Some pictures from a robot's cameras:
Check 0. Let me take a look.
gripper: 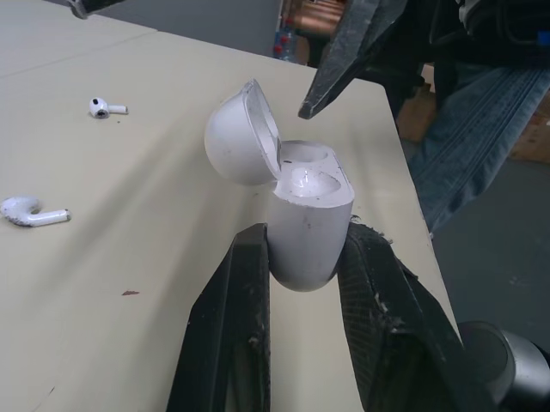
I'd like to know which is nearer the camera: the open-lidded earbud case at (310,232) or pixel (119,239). the open-lidded earbud case at (310,232)
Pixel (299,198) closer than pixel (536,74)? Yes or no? yes
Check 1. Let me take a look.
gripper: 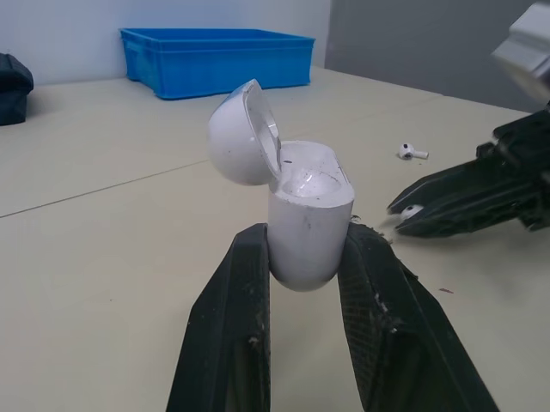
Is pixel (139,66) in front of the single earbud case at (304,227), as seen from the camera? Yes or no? no
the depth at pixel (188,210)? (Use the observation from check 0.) approx. 8.5 inches
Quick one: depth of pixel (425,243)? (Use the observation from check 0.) approx. 9.3 inches
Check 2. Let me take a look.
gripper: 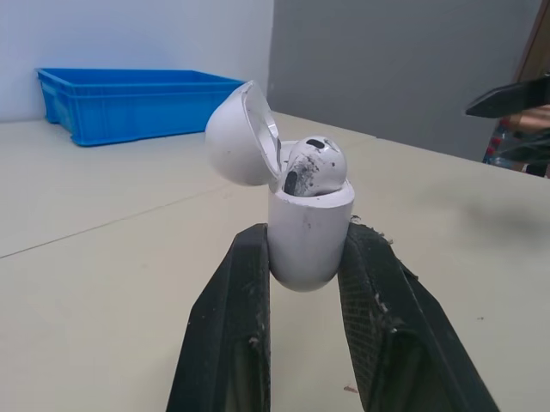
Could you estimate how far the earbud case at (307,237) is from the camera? approx. 2.9 inches
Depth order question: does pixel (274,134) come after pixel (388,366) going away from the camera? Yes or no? yes
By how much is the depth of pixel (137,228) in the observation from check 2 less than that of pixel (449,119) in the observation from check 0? 20.1 inches
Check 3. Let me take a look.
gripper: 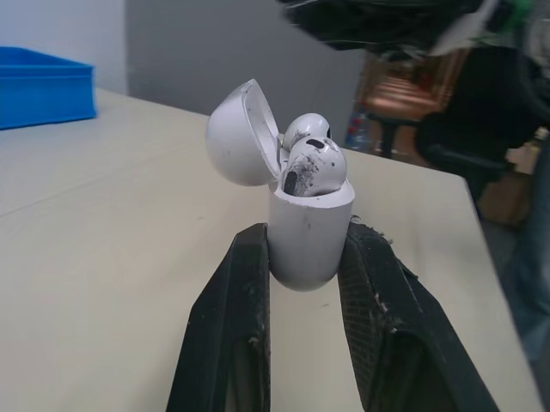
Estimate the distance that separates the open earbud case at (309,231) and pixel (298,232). approx. 0.1 inches
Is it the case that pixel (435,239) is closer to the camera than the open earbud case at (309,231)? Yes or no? no
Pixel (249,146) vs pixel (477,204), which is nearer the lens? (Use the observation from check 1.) pixel (249,146)
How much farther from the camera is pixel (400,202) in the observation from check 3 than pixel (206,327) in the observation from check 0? 14.5 inches
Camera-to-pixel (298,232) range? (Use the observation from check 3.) approx. 2.9 inches
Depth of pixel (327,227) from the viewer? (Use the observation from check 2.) approx. 2.9 inches
